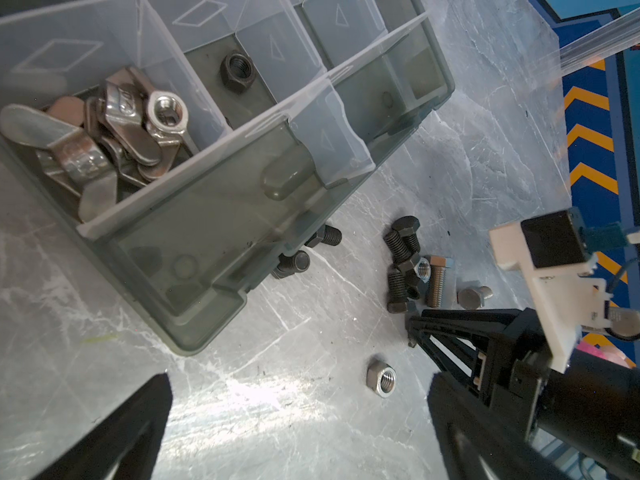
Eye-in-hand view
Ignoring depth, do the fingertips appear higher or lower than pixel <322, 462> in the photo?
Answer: Higher.
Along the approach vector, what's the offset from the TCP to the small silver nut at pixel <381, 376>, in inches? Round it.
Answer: Around 4 inches.
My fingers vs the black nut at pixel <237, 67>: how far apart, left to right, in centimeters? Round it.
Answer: 4 centimeters left.
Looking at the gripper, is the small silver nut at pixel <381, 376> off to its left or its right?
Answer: Right.
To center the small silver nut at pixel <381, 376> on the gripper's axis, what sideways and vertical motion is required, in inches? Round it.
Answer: 3 inches right; 5 inches down.
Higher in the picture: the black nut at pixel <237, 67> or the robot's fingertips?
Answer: The black nut at pixel <237, 67>.
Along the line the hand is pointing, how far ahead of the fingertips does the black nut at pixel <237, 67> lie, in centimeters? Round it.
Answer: Around 16 centimeters.
